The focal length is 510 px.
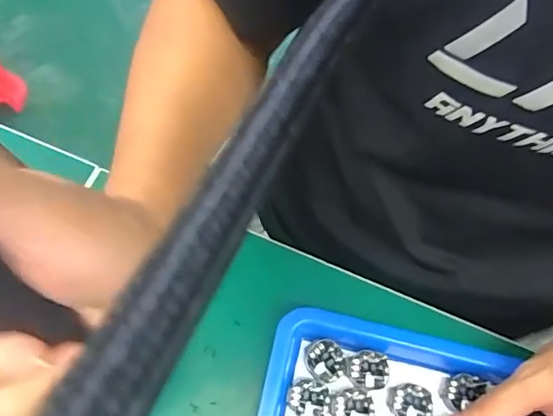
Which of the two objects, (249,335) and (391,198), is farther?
(249,335)

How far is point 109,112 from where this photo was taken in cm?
137.0

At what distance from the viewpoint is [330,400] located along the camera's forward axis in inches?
12.97

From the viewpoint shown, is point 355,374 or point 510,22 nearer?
point 510,22

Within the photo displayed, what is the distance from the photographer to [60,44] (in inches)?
55.20

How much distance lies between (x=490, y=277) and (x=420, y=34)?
173mm

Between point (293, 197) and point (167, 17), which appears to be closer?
point (167, 17)

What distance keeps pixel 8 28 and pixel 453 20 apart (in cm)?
144.0

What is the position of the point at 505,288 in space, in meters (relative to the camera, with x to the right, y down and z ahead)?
(0.143, 0.050, 0.317)

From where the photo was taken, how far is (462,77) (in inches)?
8.40

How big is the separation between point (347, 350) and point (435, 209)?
0.11 metres

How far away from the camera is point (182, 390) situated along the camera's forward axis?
33.5 centimetres

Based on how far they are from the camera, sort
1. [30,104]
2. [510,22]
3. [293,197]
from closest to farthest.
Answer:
[510,22]
[293,197]
[30,104]

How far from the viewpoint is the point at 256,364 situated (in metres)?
0.35

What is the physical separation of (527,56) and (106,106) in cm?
133.0

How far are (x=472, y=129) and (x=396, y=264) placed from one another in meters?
0.15

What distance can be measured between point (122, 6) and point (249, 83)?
136.7 cm

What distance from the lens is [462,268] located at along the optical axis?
1.057ft

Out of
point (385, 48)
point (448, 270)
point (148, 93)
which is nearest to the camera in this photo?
point (385, 48)

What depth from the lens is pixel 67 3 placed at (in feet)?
4.76

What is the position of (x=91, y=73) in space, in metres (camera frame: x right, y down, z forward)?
(-0.513, -0.375, 1.412)

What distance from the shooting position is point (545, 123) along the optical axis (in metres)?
0.21

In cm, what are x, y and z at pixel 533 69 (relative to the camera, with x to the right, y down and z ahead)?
(9.9, -5.3, 19.5)
